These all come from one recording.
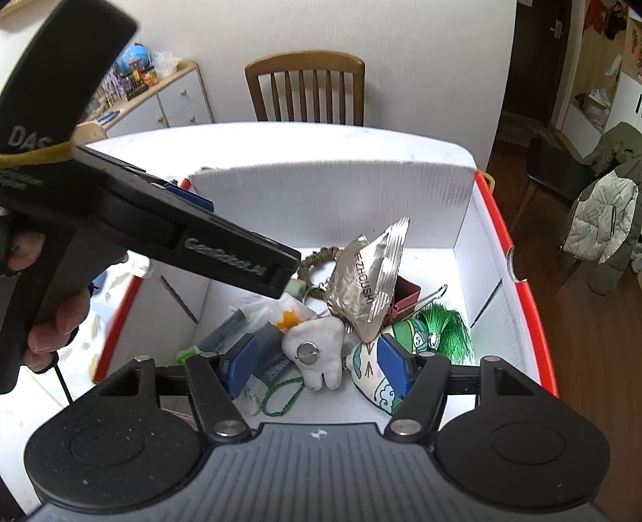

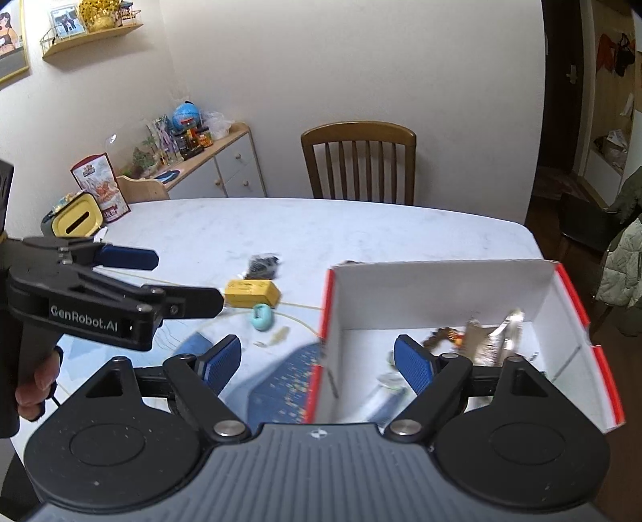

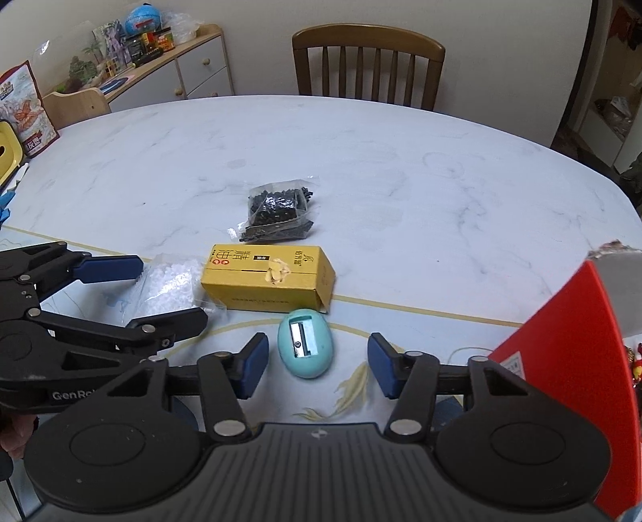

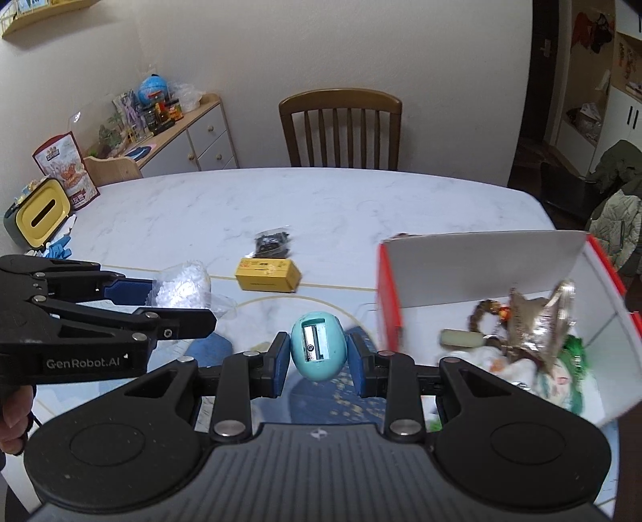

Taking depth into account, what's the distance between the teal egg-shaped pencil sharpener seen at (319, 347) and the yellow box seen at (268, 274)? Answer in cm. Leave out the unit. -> 23.9
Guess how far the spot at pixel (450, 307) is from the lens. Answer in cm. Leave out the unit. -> 33.7
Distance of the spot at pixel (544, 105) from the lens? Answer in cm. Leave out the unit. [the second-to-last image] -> 73.4
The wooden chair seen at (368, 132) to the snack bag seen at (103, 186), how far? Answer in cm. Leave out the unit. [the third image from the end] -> 93.8
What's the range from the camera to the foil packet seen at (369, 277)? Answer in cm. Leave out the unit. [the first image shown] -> 21.7
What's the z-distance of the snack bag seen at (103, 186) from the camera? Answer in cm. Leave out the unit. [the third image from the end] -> 73.9
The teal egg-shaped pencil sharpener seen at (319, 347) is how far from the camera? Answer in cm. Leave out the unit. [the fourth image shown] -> 13.4
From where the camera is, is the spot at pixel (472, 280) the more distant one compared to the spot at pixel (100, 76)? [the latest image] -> no
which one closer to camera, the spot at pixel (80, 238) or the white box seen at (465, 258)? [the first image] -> spot at pixel (80, 238)
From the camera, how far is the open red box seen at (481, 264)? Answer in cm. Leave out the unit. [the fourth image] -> 29.6
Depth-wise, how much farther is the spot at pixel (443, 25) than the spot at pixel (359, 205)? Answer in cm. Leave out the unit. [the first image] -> 44.1
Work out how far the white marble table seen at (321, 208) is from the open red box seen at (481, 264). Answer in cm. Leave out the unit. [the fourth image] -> 28.2
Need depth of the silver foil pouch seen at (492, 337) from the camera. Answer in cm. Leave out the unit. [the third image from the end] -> 25.2
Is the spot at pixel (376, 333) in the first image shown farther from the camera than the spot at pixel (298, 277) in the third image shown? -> yes
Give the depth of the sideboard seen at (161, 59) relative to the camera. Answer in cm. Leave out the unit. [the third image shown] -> 59.7
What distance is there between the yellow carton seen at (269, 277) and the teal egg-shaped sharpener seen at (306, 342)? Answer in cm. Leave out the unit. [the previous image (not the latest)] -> 4.1
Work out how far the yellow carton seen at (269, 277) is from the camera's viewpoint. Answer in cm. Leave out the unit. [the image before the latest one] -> 16.8
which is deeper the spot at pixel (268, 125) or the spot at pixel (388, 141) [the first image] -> spot at pixel (268, 125)
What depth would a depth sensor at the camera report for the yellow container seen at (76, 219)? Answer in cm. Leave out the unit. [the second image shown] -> 68.1
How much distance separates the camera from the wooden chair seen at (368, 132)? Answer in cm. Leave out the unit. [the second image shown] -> 102.4
